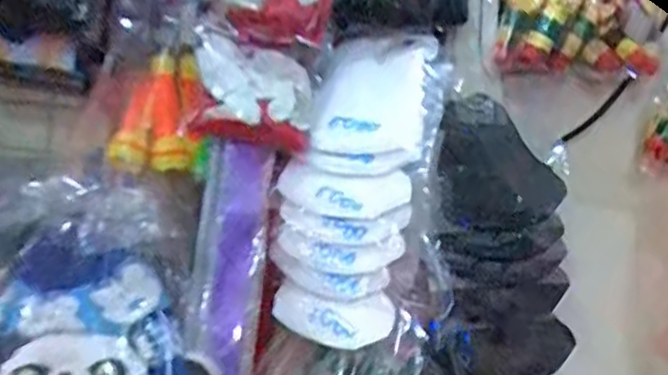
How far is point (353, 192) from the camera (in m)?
0.60
